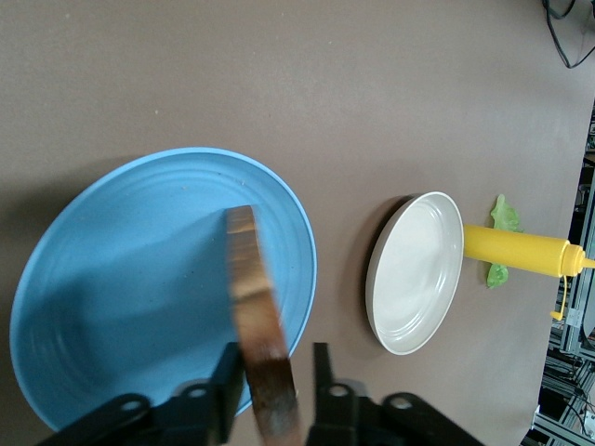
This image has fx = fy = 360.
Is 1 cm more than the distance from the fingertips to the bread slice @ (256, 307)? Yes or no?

No.

